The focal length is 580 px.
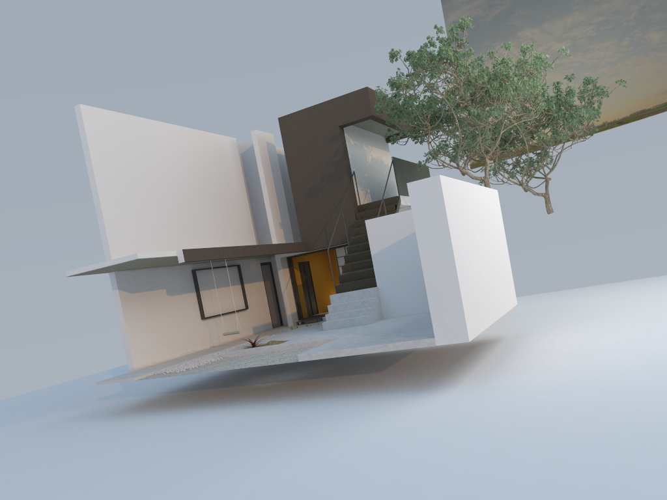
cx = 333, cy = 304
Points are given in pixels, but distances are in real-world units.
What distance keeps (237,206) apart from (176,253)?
553 cm

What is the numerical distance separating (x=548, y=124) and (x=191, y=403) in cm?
1445

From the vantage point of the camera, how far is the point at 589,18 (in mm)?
21935

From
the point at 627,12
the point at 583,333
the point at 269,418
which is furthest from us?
the point at 627,12

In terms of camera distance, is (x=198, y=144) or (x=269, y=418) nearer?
(x=269, y=418)

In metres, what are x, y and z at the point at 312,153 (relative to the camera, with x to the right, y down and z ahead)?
(-0.56, -4.07, 15.56)

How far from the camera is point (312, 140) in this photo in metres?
15.5

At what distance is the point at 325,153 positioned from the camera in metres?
15.4

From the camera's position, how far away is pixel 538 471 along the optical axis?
4.74 meters

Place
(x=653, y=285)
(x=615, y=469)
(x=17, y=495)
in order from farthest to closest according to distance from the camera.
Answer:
(x=653, y=285), (x=17, y=495), (x=615, y=469)

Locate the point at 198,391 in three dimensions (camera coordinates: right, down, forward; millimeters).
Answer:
(-2921, 1887, 12429)

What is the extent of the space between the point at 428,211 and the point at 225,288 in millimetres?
8719

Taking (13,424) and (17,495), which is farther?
(13,424)

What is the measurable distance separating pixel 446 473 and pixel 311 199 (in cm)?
1167

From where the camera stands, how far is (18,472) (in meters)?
8.10

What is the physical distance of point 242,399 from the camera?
1051cm

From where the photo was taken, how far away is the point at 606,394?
6.53 metres

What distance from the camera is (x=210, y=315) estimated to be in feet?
48.9

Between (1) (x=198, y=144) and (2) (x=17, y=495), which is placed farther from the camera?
(1) (x=198, y=144)

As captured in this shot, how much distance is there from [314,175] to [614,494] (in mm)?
12770

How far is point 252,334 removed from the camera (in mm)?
16440

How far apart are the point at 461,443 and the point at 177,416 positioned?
5.89 m

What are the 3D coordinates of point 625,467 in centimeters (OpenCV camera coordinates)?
(228, 127, 449)
